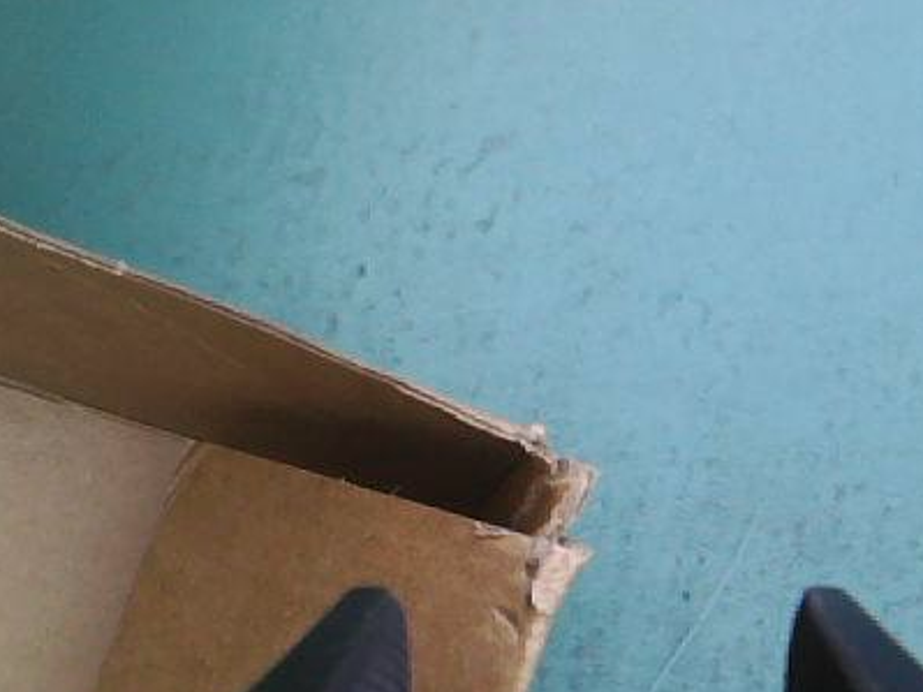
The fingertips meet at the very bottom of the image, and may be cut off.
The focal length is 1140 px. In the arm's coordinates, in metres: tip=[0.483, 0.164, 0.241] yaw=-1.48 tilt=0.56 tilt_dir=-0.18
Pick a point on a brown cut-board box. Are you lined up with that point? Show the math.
Brown cut-board box: pixel (116, 487)
Spot straight below the gripper: (536, 642)
Offset right in the image ≈ -0.082 m
Offset up in the image ≈ 0.028 m
Image right, in the arm's axes = (cos(yaw), sin(yaw)) = (cos(-1.48), sin(-1.48)) = (0.091, -0.996)
Image up, in the arm's axes = (-sin(yaw), cos(yaw)) = (0.996, 0.091)
Move = offset right × image right + offset up × image up = -0.082 × (0.091, -0.996) + 0.028 × (0.996, 0.091) = (0.020, 0.084) m
Goal = tip + move = (0.483, 0.164) + (0.020, 0.084) = (0.503, 0.248) m
Length of the move = √(0.020² + 0.084²) = 0.086 m
Lined up (within 0.02 m)? 0.086 ≥ 0.02, so no
